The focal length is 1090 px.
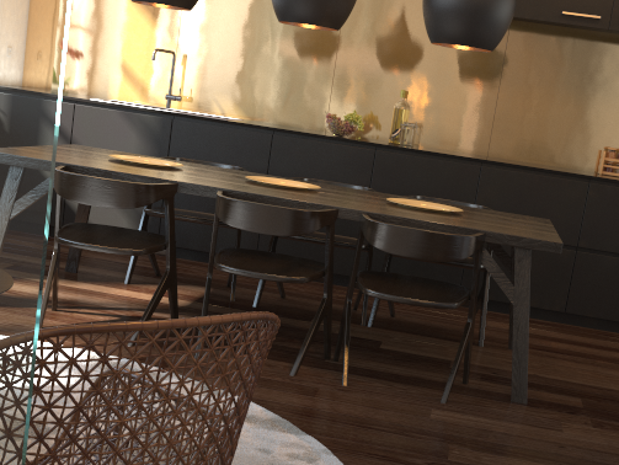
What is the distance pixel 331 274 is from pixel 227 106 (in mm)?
3047

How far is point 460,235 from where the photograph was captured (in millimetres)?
4159

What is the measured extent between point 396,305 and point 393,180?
0.77m

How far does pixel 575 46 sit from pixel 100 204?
374cm

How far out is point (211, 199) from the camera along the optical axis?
6.70m

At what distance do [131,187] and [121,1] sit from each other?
11.1ft

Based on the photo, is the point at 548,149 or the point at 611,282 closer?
the point at 611,282

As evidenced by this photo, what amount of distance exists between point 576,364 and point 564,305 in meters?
1.10

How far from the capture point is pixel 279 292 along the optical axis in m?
5.93

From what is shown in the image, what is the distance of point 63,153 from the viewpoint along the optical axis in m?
5.14

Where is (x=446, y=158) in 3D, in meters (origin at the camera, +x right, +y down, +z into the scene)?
(0.81, -0.44, 6.46)

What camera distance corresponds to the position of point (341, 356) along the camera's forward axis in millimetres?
4807

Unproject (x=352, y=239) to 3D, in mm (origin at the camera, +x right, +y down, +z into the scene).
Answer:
(231, 38, 5831)

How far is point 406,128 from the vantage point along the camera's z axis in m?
6.85

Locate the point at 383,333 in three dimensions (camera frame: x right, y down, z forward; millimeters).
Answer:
(369, 508, 5409)

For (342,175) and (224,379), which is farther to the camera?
(342,175)

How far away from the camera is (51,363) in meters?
1.66

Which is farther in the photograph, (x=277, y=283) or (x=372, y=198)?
(x=277, y=283)

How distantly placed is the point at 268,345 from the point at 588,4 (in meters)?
4.94

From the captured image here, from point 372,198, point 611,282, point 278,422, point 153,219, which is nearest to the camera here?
point 278,422

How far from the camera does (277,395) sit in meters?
4.03

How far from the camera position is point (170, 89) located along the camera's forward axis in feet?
23.8

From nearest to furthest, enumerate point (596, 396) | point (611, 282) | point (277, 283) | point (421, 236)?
point (421, 236) → point (596, 396) → point (277, 283) → point (611, 282)
